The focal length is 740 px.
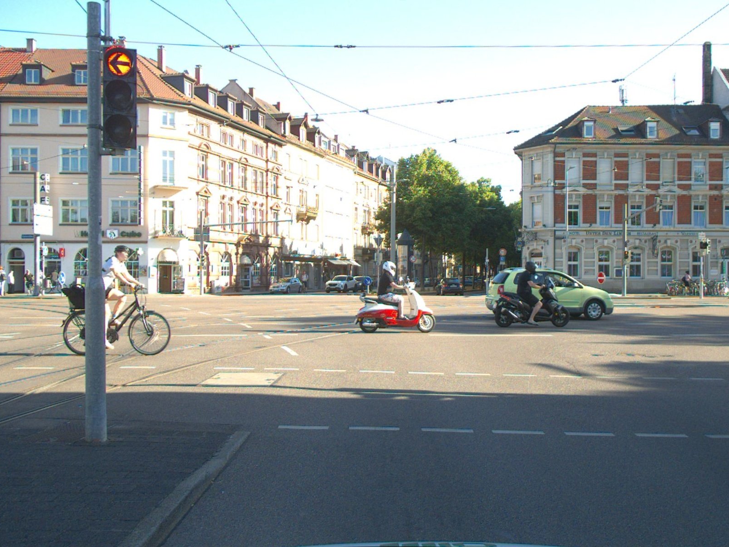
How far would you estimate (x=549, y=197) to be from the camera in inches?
2255

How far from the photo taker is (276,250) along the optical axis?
75.3 metres

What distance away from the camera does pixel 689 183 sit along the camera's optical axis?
5690 centimetres

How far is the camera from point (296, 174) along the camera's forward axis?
80.3m

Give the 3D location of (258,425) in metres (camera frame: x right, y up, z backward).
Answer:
(-1.01, -1.38, -7.09)

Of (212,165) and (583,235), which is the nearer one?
(583,235)

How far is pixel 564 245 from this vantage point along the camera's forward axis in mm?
57133

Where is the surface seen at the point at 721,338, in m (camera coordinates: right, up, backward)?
(8.06, -1.40, -16.28)

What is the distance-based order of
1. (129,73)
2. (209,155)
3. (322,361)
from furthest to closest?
(209,155) → (322,361) → (129,73)

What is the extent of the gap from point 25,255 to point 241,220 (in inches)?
725

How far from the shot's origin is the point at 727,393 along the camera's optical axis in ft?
30.4

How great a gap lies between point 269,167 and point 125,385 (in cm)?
6628

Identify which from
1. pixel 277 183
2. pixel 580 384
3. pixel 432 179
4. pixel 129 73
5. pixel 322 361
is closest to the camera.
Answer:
pixel 129 73

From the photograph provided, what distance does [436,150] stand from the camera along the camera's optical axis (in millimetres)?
69965

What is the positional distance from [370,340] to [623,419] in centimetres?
807

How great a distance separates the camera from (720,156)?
187 feet

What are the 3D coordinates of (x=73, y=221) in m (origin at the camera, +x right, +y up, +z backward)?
(-22.64, 3.83, -58.40)

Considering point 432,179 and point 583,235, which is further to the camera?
point 432,179

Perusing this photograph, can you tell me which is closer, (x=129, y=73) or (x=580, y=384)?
(x=129, y=73)

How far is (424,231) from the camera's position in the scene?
68.5m

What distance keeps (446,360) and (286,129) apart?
6870 cm

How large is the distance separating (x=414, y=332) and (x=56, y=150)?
4894cm

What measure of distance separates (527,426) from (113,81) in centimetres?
487
